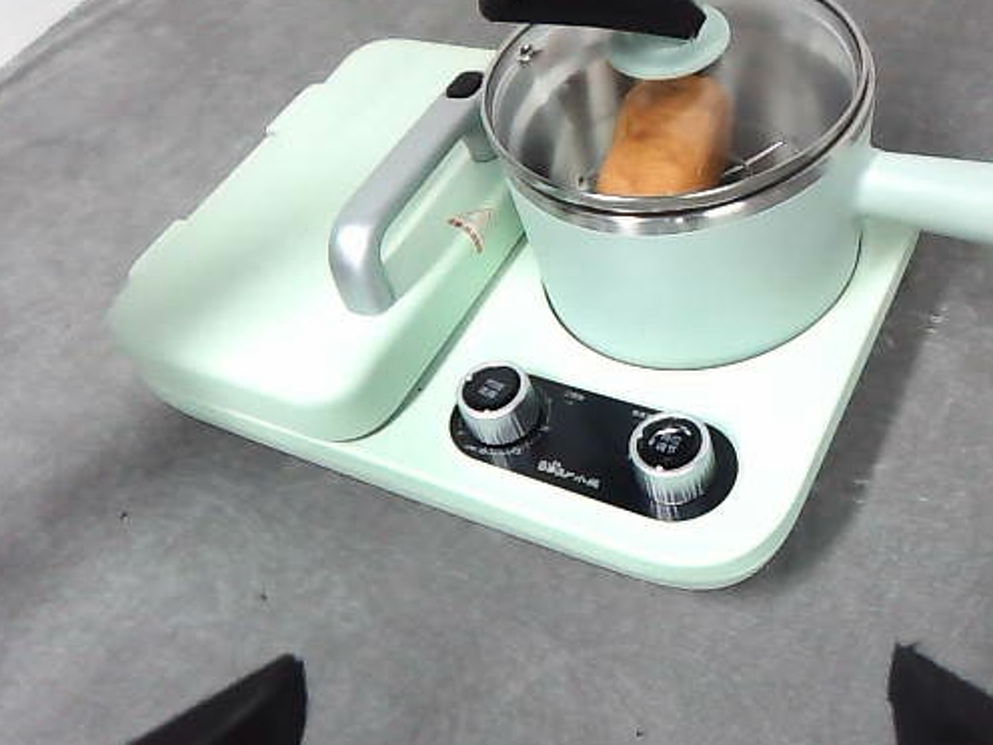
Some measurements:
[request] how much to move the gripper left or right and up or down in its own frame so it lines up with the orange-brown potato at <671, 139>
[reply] You'd move 3.0 centimetres to the right and 6.3 centimetres up.
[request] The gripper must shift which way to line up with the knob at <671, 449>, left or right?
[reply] The knob at <671, 449>? right.
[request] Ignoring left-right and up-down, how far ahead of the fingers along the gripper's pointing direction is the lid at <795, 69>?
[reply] I'd say 31.6 centimetres.
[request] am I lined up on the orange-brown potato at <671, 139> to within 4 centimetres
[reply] nope
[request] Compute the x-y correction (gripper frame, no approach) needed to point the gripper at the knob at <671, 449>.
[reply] In the end effector's frame, pointing the fingers straight at the knob at <671, 449> calls for a shift of 2.9 centimetres to the right and 5.2 centimetres down.
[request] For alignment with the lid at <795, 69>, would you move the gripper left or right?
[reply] Should be right.
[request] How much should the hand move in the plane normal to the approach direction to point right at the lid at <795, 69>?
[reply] To center the lid at <795, 69> on the tool axis, the gripper moves 8.4 centimetres to the right and 9.0 centimetres up.
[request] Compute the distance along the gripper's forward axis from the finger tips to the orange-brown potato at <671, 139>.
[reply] 28.8 centimetres in the pointing direction.
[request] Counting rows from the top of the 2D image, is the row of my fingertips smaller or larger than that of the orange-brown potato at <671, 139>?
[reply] The row number is larger for the fingertips.
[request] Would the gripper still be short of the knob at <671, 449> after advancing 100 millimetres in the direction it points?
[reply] yep
